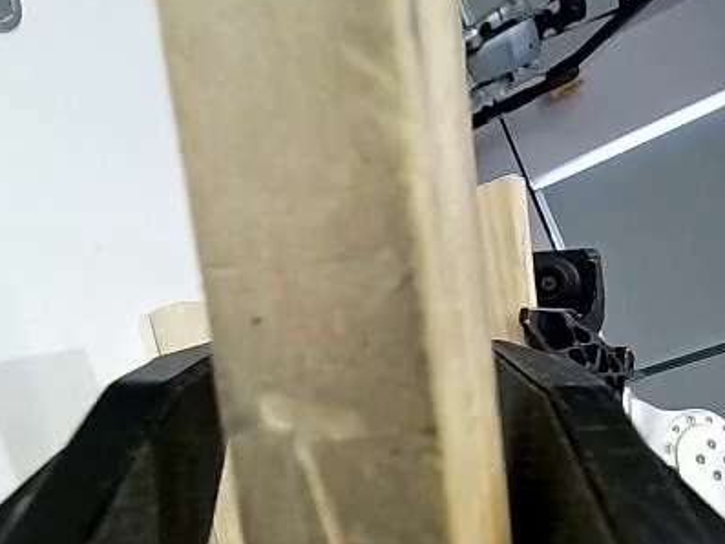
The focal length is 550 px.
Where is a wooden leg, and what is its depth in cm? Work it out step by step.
Pixel: (351, 183)
Edges: (205, 281), (477, 252)
Span in pixels = √((477 - 205)² + (281 - 252)²) = 274 px
True span ≈ 2.9 cm
Depth = focal length × true span / span in pixels = 550 × 2.9 / 274 = 5.8 cm
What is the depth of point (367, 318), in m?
0.06
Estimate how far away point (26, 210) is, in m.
0.25
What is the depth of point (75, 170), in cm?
28.3
